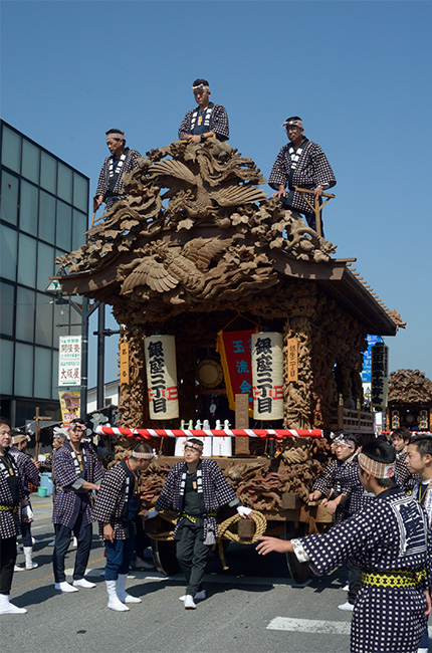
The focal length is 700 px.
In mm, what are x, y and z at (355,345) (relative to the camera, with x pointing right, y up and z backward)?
(2437, -326, -12344)

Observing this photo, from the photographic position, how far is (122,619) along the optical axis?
23.8 feet

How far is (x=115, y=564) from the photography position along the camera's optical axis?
25.6 feet

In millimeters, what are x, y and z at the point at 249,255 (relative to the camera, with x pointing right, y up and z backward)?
(439, 924, -9195)

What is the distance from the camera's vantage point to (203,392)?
464 inches

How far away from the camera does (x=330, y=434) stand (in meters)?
10.2

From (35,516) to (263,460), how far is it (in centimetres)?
936

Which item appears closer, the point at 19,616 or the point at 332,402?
the point at 19,616

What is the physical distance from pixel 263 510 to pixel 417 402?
18304mm

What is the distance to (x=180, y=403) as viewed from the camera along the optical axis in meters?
11.6

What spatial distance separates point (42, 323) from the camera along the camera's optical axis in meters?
29.9

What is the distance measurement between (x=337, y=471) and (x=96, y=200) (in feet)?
18.8

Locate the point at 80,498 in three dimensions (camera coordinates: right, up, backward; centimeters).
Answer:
(-170, -216, -885)

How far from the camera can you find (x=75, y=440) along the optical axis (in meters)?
9.02

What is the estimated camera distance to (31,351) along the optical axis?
95.7 ft

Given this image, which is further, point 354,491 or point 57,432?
point 57,432

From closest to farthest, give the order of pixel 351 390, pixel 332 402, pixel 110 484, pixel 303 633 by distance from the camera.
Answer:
pixel 303 633
pixel 110 484
pixel 332 402
pixel 351 390

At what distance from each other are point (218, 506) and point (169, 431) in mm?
1435

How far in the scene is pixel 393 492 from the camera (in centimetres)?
432

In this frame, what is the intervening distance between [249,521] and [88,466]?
86.9 inches

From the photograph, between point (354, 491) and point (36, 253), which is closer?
point (354, 491)

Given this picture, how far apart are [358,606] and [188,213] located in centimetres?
645

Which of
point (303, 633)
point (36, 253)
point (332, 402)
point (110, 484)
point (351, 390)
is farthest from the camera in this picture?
point (36, 253)
